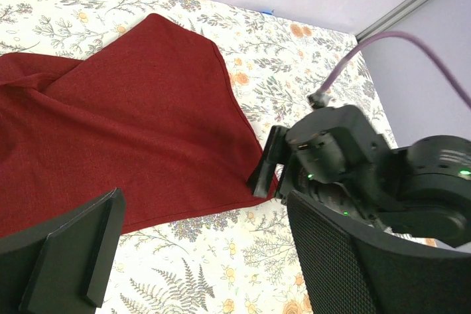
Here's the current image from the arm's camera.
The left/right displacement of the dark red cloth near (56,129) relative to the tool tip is 18.6 cm left.
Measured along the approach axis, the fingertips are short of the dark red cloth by 17.1 cm.
